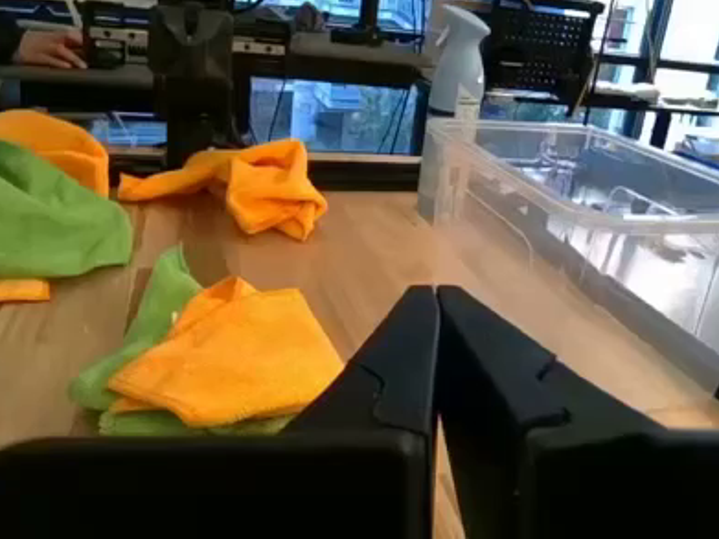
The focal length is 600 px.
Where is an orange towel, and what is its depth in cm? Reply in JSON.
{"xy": [245, 363], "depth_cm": 31.6}
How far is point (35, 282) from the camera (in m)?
0.456
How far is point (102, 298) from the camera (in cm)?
46.2
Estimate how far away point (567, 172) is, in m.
0.584
